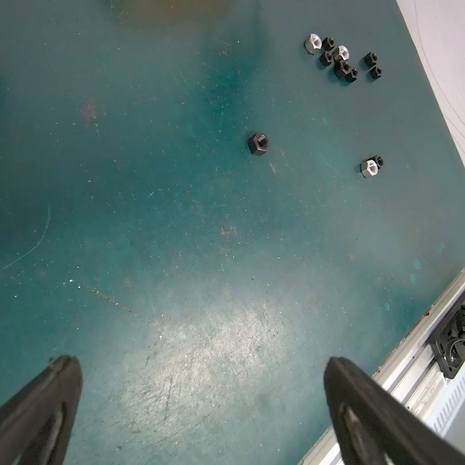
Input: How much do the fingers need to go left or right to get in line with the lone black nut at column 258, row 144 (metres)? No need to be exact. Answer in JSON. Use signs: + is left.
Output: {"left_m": -0.07}
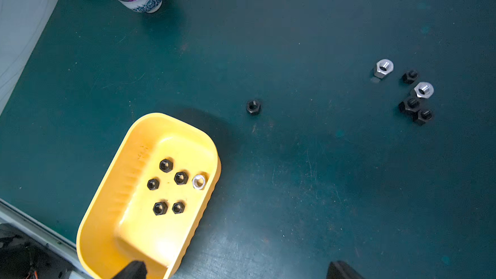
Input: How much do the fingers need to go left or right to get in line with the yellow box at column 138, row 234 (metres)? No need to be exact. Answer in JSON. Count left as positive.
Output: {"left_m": 0.17}
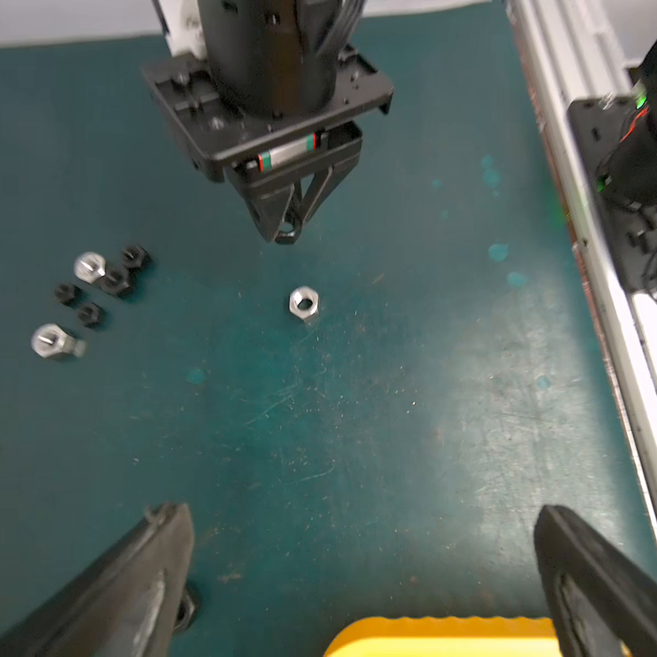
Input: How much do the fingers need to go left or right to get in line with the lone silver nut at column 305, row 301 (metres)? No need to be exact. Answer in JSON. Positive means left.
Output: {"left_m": 0.05}
